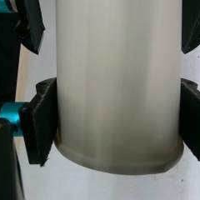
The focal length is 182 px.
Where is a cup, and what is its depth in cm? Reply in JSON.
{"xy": [117, 83], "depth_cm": 6.3}
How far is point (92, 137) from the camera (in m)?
0.067
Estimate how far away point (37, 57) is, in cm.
22.9
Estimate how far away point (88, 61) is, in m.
0.064
